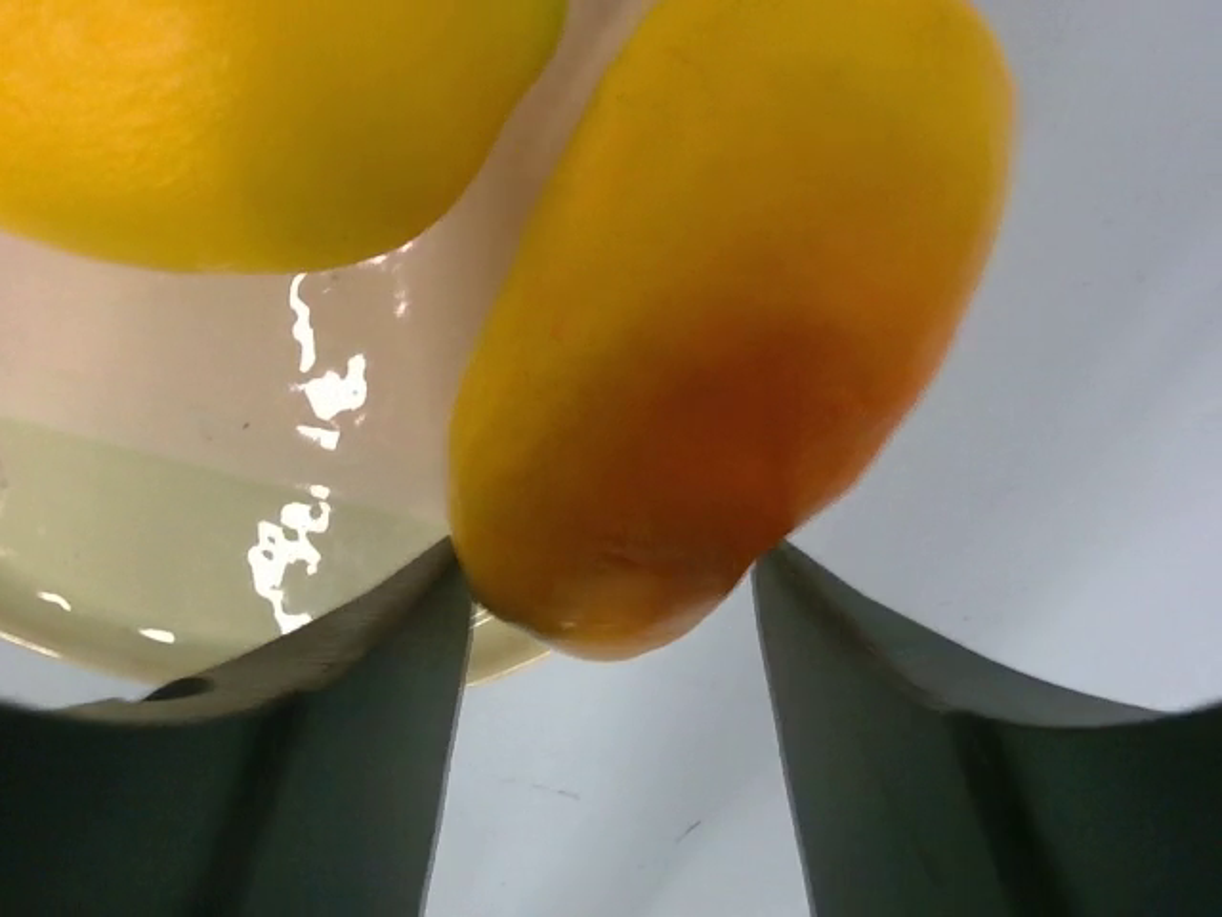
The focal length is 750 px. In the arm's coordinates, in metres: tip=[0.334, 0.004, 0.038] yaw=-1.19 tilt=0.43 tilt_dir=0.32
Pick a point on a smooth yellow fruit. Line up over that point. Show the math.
Smooth yellow fruit: pixel (760, 230)
Spot straight below the gripper: (613, 548)
Error right in the image ~ 0.021 m
Error up in the image ~ 0.065 m
Image right, in the arm's axes = (cos(yaw), sin(yaw)) = (cos(-1.19), sin(-1.19)) = (0.372, -0.928)
Image up, in the arm's axes = (-sin(yaw), cos(yaw)) = (0.928, 0.372)
Move = error right * image right + error up * image up = 0.021 * (0.372, -0.928) + 0.065 * (0.928, 0.372) = (0.068, 0.005) m
Target = tip + move = (0.334, 0.004) + (0.068, 0.005) = (0.402, 0.009) m
Length of the move = sqrt(0.068**2 + 0.005**2) = 0.068 m
Lined up before moving (within 0.02 m)? 0.068 >= 0.02, so no
